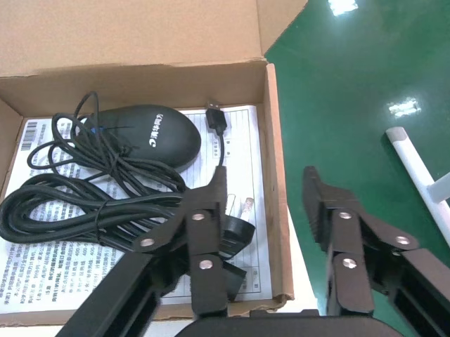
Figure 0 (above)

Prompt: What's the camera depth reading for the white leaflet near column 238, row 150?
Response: 0.258 m.

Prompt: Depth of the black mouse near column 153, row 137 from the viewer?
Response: 0.236 m.

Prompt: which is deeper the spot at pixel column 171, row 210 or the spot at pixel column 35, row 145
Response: The spot at pixel column 35, row 145.

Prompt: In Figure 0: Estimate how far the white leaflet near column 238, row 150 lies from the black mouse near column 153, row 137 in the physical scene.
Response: 0.069 m.

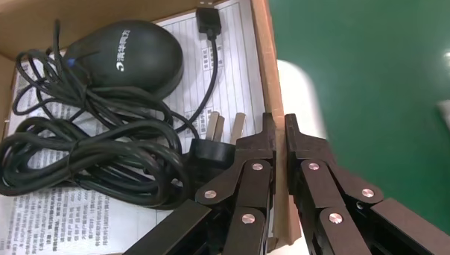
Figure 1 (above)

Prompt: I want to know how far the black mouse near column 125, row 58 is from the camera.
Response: 0.216 m.

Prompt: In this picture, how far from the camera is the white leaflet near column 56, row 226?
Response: 0.238 m.

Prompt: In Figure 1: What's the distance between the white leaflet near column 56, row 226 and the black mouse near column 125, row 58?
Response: 0.126 m.

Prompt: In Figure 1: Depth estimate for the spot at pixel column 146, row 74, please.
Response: 0.216 m.

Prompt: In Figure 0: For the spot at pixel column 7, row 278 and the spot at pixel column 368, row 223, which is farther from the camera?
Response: The spot at pixel column 7, row 278.

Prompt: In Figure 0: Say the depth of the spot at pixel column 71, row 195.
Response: 0.226 m.

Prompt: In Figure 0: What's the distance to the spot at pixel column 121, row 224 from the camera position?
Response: 0.213 m.

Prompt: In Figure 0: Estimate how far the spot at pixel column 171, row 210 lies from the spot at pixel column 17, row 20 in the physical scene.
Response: 0.191 m.

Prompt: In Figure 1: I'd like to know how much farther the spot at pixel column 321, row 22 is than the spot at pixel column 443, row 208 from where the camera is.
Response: 0.087 m.

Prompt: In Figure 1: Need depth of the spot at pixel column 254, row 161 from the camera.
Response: 0.120 m.

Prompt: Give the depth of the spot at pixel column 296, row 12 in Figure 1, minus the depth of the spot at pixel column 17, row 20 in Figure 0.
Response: 0.165 m.

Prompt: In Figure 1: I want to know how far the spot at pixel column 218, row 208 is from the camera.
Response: 0.100 m.

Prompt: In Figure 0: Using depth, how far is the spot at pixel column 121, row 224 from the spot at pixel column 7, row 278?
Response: 0.098 m.

